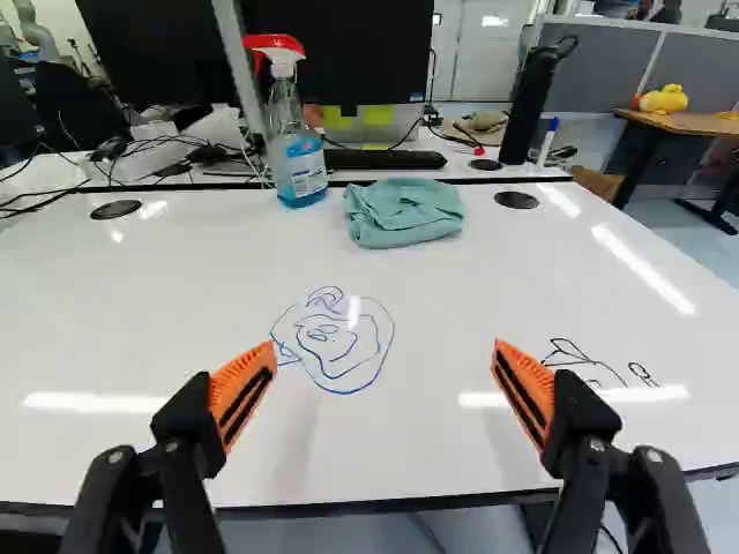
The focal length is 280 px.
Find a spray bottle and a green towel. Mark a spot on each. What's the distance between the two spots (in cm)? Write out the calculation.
Spray bottle: pixel (298, 164), depth ≈ 51.8 cm
Green towel: pixel (405, 216), depth ≈ 49.9 cm
Offset across the image ≈ 22.5 cm
Depth offset = 51.8 − 49.9 = 1.9 cm
Distance = √(offset across the image² + depth offset²) = √(22.5² + 1.9²) = 22.6 cm
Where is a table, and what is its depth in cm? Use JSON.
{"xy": [438, 302], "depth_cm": 34.7}
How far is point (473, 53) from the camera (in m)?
4.696
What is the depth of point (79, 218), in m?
0.519
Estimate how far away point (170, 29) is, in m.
0.509
